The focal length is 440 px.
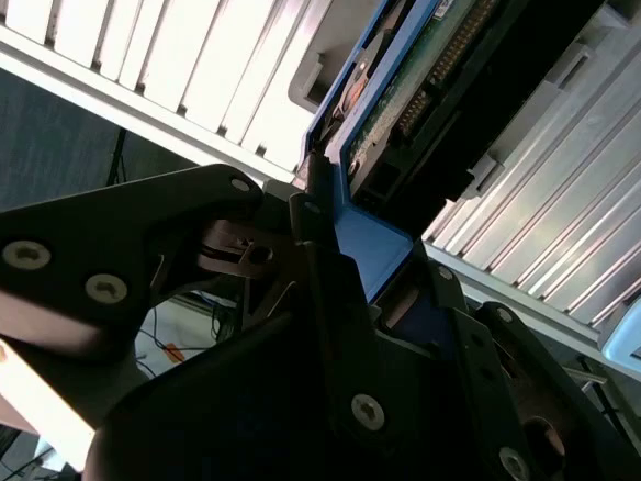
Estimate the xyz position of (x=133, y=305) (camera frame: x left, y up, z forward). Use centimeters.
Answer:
(3.0, -1.0, 6.9)

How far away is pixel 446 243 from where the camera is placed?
45.9 cm

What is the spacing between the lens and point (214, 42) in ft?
1.19

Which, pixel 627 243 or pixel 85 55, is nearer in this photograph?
pixel 85 55

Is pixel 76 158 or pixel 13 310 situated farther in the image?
pixel 76 158

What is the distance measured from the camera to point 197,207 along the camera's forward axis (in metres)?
0.10

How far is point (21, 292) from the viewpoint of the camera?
2.47 inches

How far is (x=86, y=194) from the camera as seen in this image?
0.08 meters

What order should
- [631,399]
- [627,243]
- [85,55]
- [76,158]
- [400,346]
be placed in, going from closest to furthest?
[400,346] < [85,55] < [627,243] < [76,158] < [631,399]

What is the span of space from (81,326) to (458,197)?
101 millimetres

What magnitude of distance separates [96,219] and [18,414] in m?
0.04

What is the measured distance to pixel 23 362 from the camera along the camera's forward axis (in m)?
0.07

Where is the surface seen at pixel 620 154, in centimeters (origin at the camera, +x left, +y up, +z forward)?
(-28.5, 8.2, 40.5)

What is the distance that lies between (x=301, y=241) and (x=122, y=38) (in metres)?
0.35

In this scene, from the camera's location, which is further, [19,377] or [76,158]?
[76,158]

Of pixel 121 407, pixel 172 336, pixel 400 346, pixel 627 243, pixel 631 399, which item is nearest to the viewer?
pixel 121 407

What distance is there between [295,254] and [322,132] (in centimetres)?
13.7

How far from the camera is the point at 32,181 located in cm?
133.2

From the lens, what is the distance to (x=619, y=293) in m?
0.49

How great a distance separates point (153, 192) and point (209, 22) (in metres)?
0.32

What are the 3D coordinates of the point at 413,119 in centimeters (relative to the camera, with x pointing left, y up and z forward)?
(-2.6, 3.3, 11.9)

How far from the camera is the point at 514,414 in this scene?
8.2 cm

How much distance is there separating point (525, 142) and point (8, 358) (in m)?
0.42
